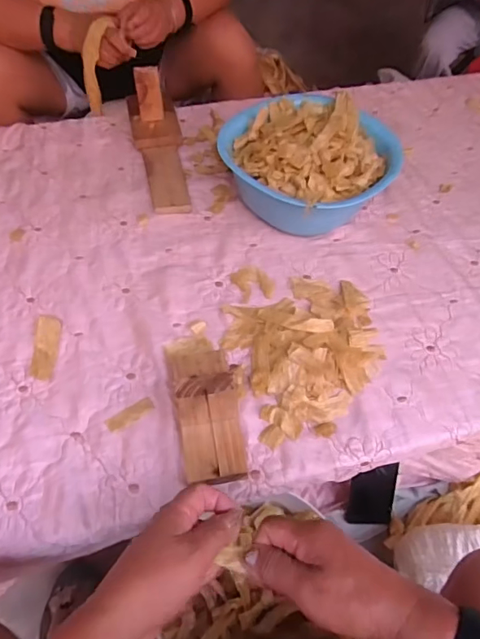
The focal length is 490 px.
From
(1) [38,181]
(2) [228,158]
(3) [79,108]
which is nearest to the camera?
(2) [228,158]

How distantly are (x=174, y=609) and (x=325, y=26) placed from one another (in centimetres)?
209.8

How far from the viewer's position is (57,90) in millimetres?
1029

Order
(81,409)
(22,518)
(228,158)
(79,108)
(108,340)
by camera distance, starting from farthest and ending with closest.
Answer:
(79,108) > (228,158) > (108,340) > (81,409) > (22,518)

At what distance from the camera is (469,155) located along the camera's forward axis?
90.8cm

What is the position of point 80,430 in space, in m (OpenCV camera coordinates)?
(-0.188, 0.131, 0.575)

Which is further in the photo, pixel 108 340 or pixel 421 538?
pixel 421 538

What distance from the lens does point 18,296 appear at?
68.7cm

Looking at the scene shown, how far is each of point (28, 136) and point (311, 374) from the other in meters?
0.70

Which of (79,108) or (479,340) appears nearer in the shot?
(479,340)

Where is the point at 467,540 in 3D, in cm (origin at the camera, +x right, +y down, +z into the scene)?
(33.8, 32.8, 72.3)

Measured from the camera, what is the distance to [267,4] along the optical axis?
2025mm

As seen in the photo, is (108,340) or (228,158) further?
(228,158)

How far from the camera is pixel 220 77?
1.06 meters

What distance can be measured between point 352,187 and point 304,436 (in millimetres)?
377

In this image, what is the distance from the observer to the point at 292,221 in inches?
27.64

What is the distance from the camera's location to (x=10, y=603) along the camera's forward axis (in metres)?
0.78

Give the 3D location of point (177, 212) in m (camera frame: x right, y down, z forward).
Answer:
(-0.100, -0.172, 0.783)

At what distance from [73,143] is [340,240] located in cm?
51.6

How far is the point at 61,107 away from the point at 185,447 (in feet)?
2.81

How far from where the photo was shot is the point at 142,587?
341 mm

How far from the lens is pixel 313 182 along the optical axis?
2.346 ft

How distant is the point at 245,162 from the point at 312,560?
57.2 centimetres
